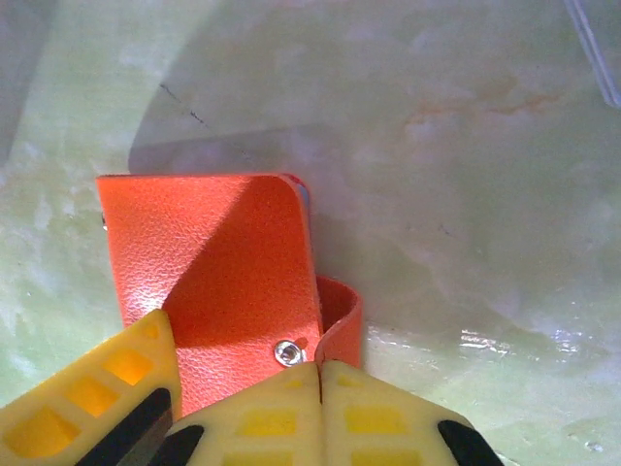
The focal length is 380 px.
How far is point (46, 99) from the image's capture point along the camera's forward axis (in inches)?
5.07

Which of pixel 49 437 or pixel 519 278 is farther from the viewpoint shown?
pixel 519 278

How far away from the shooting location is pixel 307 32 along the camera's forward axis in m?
0.097

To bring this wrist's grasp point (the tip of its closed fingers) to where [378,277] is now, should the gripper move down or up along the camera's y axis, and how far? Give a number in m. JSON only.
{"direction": "up", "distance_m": 0.024}

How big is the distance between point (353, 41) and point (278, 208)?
1.81 inches

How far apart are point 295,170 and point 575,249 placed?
0.074 metres

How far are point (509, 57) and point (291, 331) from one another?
88mm

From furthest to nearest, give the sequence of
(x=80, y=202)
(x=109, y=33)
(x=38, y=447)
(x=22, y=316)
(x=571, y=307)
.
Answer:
(x=22, y=316) → (x=80, y=202) → (x=109, y=33) → (x=571, y=307) → (x=38, y=447)

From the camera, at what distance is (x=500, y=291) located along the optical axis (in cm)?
9.8

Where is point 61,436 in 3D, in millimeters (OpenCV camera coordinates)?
(-51, 41, 75)

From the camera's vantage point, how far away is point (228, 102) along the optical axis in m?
0.108

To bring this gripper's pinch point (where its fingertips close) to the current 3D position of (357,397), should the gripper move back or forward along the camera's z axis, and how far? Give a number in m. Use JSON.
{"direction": "back", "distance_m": 0.020}

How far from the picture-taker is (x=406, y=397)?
0.235 feet

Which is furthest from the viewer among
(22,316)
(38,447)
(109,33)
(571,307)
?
(22,316)

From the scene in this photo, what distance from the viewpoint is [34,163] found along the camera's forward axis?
138mm

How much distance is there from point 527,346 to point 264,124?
9.4 centimetres

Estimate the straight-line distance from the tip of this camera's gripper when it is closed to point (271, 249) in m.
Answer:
0.036

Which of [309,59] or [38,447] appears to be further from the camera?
[309,59]

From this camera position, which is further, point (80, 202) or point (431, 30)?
point (80, 202)

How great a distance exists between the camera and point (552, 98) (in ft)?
0.276

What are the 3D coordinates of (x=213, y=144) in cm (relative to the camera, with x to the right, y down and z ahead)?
(-3.0, -2.7, 11.3)

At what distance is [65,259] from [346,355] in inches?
4.59

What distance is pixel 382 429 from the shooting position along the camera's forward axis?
6.4 centimetres

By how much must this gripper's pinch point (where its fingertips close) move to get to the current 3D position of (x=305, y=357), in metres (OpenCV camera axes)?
(-0.004, -0.001, 0.015)

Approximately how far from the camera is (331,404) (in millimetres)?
70

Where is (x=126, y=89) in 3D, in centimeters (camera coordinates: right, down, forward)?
(-5.9, -4.5, 11.8)

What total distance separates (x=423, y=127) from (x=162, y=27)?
80mm
